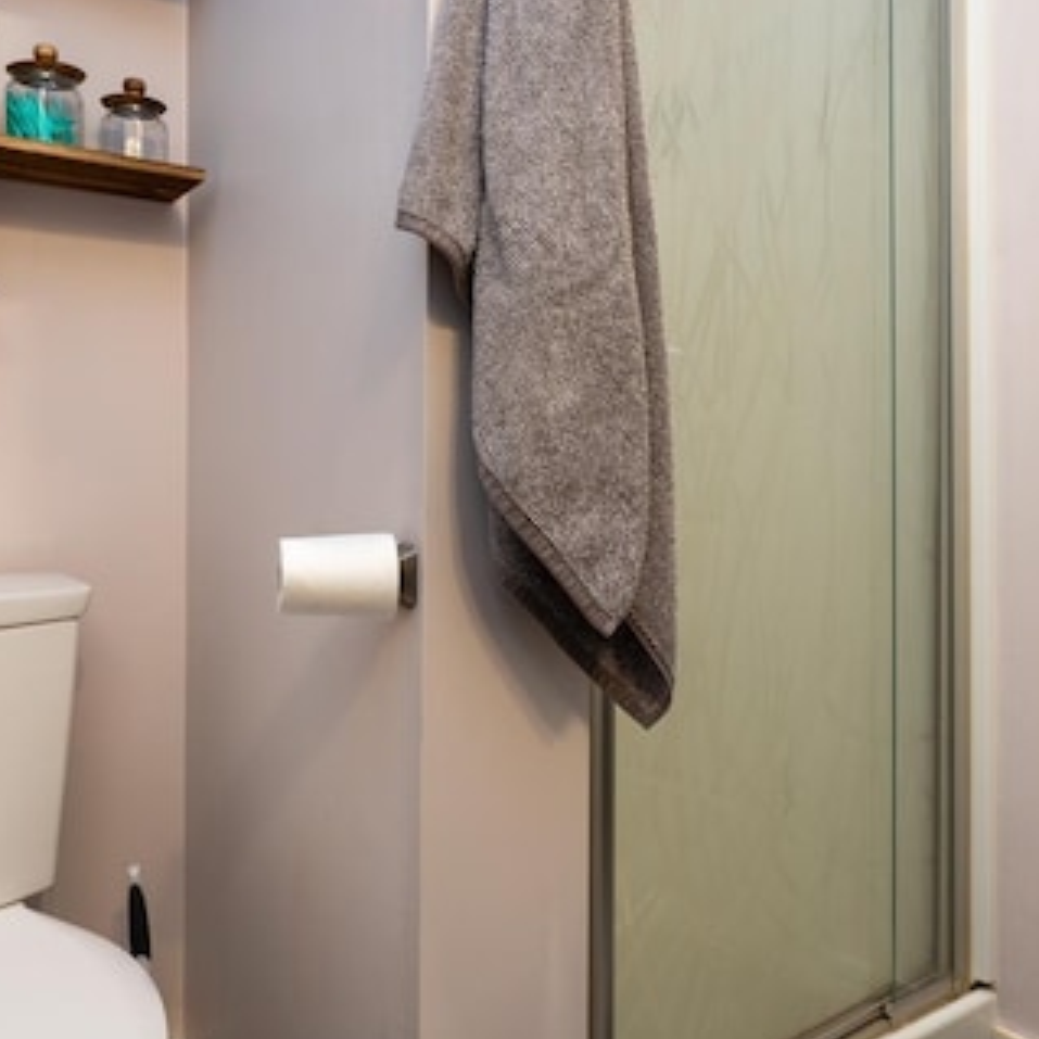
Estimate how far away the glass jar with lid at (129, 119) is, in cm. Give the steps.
Edges: (133, 76), (133, 158)
True size ≈ 11.1 cm
Size in the image = 158 − 76 = 82 px
Focal length ≈ 920 px
Depth = focal length × true size ÷ size in the image = 920 × 11.1 ÷ 82 = 124.5 cm
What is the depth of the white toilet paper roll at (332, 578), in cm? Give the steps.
Edges: (279, 572), (402, 573)
True size ≈ 10.7 cm
Size in the image = √((402 − 279)² + (573 − 572)²) = 123 px
Depth = focal length × true size ÷ size in the image = 920 × 10.7 ÷ 123 = 80.0 cm
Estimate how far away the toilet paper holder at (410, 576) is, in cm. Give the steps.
Edges: (408, 541), (409, 611)
True size ≈ 6.4 cm
Size in the image = √((409 − 408)² + (611 − 541)²) = 70 px
Depth = focal length × true size ÷ size in the image = 920 × 6.4 ÷ 70 = 84.1 cm
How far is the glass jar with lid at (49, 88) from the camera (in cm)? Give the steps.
Edges: (44, 43), (44, 142)
True size ≈ 12.9 cm
Size in the image = 142 − 43 = 99 px
Depth = focal length × true size ÷ size in the image = 920 × 12.9 ÷ 99 = 119.9 cm
